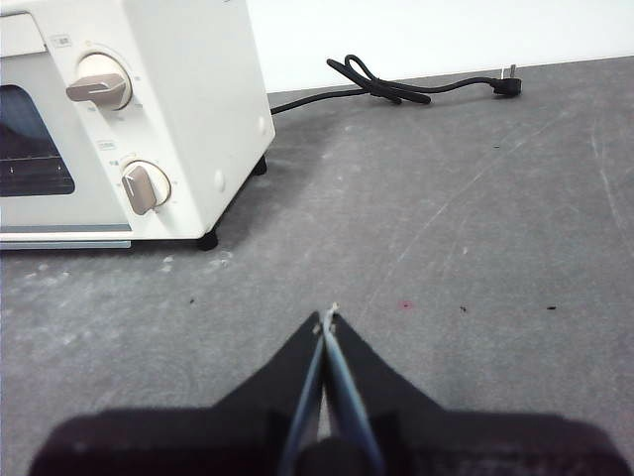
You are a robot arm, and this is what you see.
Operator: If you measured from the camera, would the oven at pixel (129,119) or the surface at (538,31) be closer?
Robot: oven at pixel (129,119)
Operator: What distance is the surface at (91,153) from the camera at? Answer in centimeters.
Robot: 32.8
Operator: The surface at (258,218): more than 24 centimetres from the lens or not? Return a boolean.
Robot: True
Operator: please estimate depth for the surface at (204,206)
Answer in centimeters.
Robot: 35.1
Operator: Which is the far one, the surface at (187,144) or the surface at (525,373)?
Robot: surface at (187,144)
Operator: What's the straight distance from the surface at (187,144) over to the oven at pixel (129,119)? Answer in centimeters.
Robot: 4.2
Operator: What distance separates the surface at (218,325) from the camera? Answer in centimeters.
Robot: 30.8
